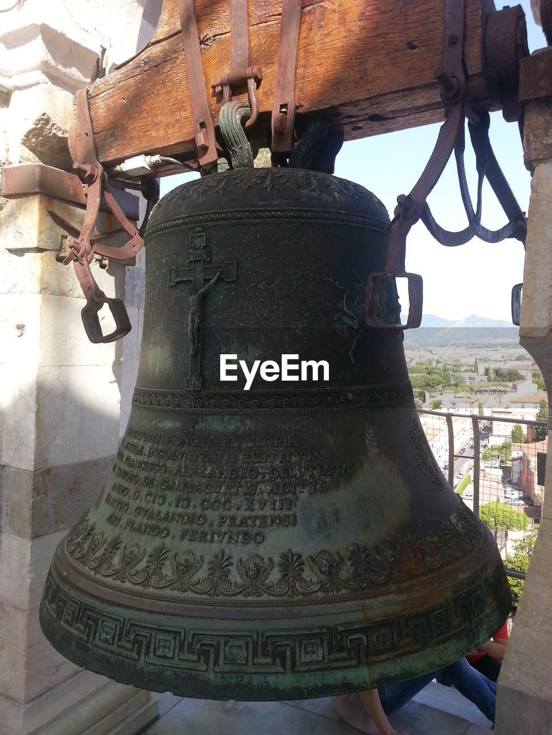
Query: Along its longest axis, how long is the metal clamp located at 87,228?
a. 1.10 meters
b. 1.93 meters
c. 0.63 meters
Result: c
Query: From this photo, how wide is the metal clamp located at 87,228?
a. 0.10 meters
b. 0.19 meters
Result: b
Query: Work out how far the metal clamp located at 87,228 is from the camera's viewpoint.
a. 3.69 meters
b. 0.55 meters
c. 1.95 meters
d. 1.04 meters
Result: c
